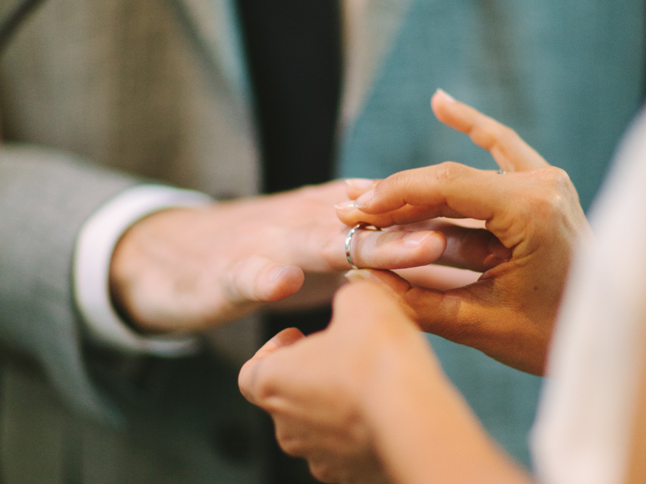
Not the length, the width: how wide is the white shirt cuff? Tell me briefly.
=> Somewhere near 0.081 metres.
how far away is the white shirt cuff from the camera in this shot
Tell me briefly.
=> The white shirt cuff sits about 0.475 metres away.
